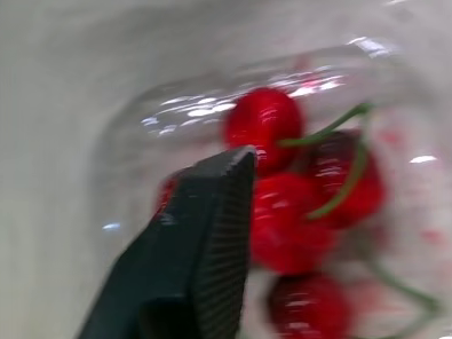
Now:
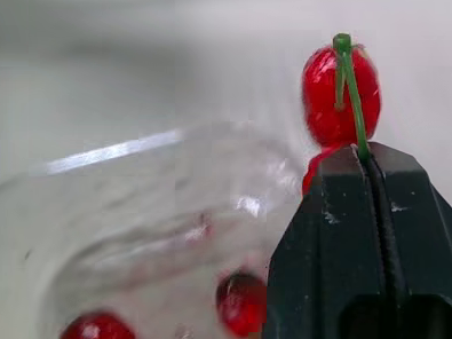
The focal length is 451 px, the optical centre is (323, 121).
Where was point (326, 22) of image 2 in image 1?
out of view
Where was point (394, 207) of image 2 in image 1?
on the gripper
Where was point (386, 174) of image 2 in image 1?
on the gripper
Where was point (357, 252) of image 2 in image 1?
on the gripper
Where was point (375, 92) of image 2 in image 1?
on the gripper
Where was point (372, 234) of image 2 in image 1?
on the gripper
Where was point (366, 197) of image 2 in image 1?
on the gripper
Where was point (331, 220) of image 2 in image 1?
on the gripper
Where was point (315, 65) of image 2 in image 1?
on the gripper
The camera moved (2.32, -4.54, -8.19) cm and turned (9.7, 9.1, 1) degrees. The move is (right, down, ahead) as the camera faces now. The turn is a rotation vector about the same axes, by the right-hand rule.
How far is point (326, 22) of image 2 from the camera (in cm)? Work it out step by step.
Same point in image 1: out of view, so can't triangulate
Depth ~ 32.3 cm
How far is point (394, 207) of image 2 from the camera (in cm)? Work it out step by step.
Same point in image 1: it moves with the camera, so can't triangulate
Depth ~ 6.8 cm
